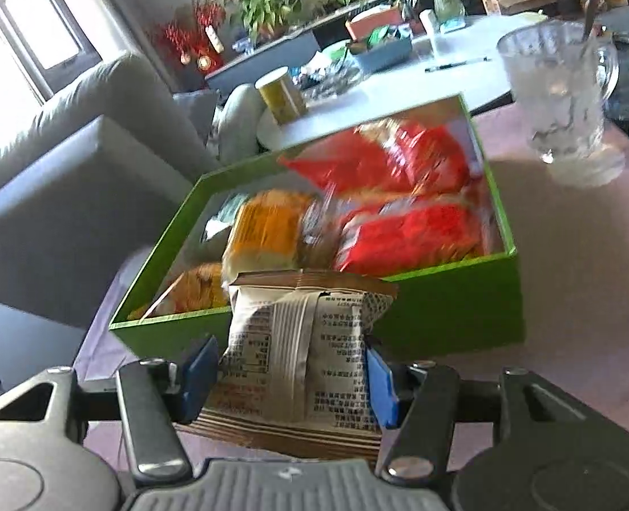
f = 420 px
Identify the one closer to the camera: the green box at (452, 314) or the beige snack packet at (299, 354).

The beige snack packet.

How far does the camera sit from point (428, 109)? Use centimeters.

34.1cm.

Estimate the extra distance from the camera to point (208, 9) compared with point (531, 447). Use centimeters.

197.2cm.

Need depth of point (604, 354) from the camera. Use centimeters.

18.6cm.

